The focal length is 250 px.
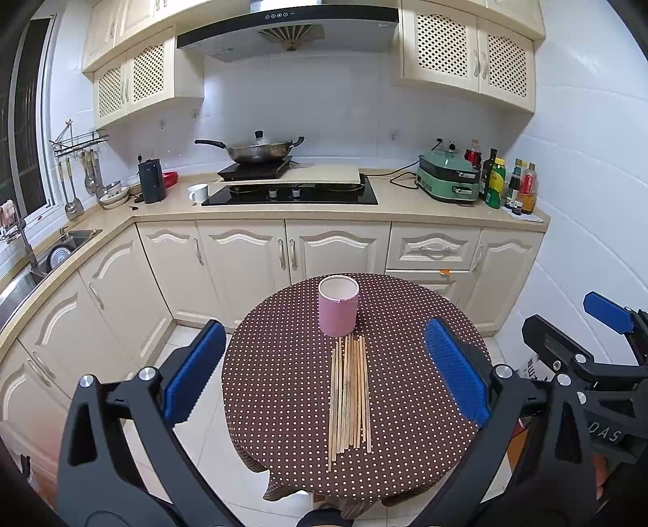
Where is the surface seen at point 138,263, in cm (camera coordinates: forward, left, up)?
(101.3, 95.2, -6.5)

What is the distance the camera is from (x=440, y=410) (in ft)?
1.10

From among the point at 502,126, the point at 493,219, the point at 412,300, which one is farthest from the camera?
the point at 502,126

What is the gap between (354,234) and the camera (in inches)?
37.28

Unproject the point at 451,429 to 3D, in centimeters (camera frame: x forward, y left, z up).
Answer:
(30.1, -21.2, -30.1)

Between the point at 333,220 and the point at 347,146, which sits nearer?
the point at 333,220

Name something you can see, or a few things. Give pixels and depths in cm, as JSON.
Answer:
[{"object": "round table", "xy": [284, 405], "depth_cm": 36.4}, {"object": "wok", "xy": [259, 152], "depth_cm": 99.7}, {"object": "green cooker", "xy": [448, 181], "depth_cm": 94.1}, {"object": "wooden chopsticks", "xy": [349, 399], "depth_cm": 37.3}, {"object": "pink cup", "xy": [338, 310], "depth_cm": 46.6}]

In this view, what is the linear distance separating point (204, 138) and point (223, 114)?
0.641 feet

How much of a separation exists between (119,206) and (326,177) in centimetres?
124.9

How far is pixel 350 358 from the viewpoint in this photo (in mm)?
455

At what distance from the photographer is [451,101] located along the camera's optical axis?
109.2cm

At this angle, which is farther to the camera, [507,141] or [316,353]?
[507,141]

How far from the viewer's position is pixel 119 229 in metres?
0.86

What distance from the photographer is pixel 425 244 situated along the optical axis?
94.7 centimetres

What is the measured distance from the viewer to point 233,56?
0.99 meters

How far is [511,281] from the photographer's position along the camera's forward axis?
3.317ft

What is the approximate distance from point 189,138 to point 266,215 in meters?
0.94

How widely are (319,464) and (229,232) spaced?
89.8 centimetres
